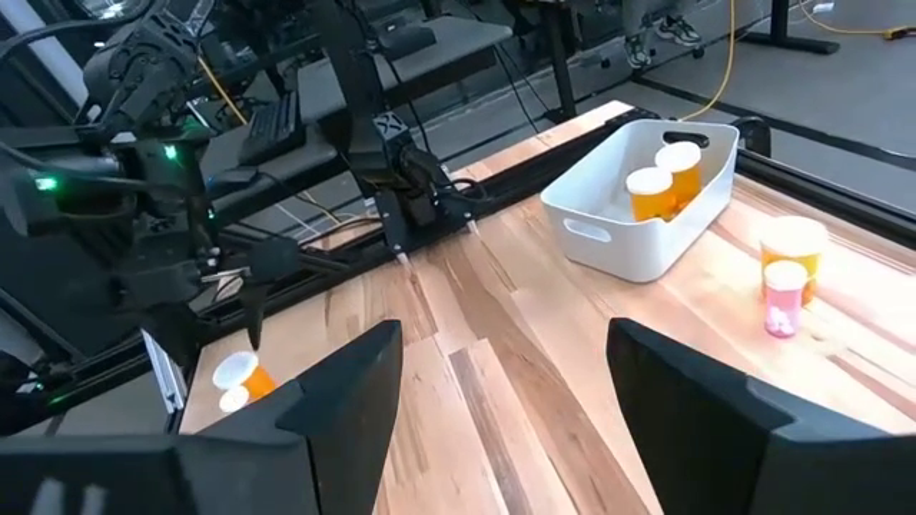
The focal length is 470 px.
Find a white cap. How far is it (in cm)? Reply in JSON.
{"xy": [650, 180], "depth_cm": 48.9}
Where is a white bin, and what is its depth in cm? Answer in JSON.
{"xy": [627, 248], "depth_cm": 44.4}
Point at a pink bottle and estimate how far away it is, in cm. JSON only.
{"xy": [783, 272], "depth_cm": 35.0}
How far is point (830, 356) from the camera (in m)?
0.348
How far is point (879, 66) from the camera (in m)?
2.262
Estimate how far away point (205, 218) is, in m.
0.372
